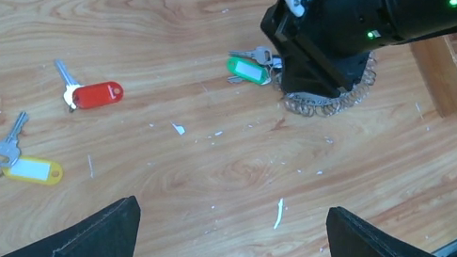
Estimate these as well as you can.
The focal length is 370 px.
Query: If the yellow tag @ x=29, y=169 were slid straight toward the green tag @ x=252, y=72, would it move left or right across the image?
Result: right
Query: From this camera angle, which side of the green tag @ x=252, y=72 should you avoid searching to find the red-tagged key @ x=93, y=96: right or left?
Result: right
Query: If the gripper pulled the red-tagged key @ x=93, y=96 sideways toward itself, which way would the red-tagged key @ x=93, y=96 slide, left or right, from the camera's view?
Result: right
